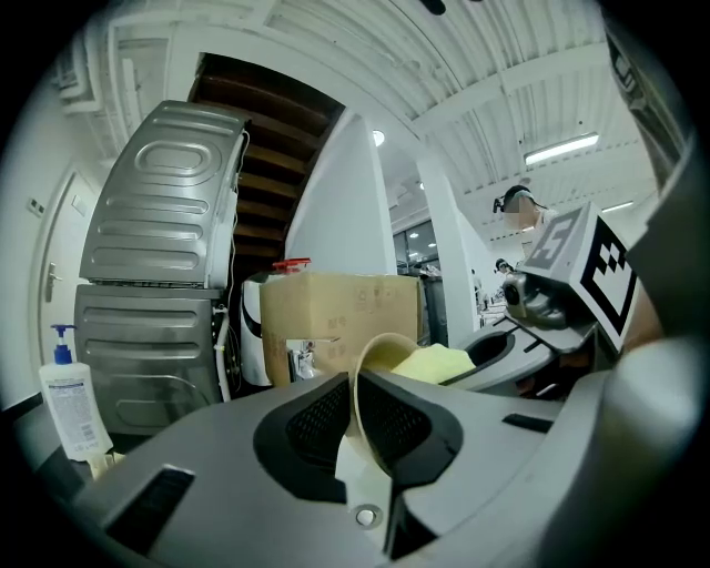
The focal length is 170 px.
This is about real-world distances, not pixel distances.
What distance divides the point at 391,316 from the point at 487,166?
2.94 meters

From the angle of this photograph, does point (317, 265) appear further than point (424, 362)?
Yes

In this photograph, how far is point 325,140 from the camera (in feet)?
4.08

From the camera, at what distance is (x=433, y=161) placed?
1.47 metres

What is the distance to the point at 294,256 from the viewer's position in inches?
75.91

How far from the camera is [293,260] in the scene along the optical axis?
0.67 meters

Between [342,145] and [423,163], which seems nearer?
[342,145]

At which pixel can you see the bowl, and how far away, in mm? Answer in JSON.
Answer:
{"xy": [379, 353], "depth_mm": 143}

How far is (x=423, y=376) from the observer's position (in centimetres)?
11.4

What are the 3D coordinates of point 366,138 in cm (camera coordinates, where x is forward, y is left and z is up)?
(104.4, -8.4, 112.3)

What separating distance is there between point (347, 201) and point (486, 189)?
2.85 m

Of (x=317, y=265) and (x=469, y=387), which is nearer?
(x=469, y=387)

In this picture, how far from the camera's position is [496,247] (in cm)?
429.9

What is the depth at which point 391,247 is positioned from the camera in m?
0.96

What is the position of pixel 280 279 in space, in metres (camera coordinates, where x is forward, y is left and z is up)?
(0.498, 0.236, 0.016)

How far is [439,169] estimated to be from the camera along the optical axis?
1429 mm

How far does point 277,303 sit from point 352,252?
0.72m

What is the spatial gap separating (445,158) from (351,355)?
2632 mm
